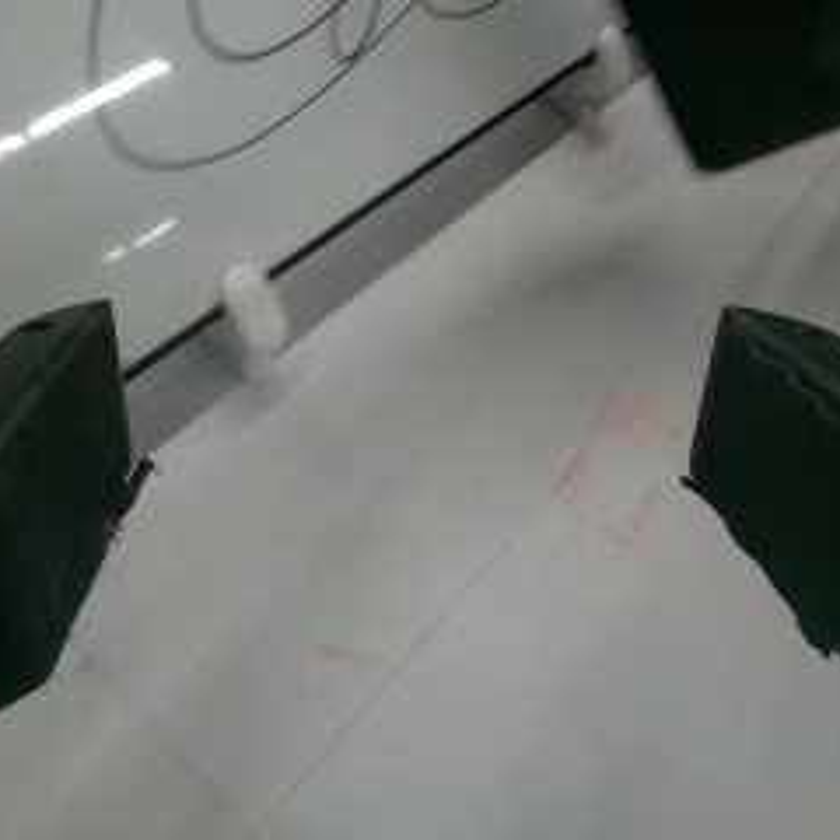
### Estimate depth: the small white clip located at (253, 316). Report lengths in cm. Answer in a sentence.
From the viewpoint of this photo, the small white clip located at (253, 316) is 18.2 centimetres away.

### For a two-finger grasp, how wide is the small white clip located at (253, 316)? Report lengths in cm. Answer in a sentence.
A gripper closing on the small white clip located at (253, 316) needs an opening of about 1.5 centimetres.

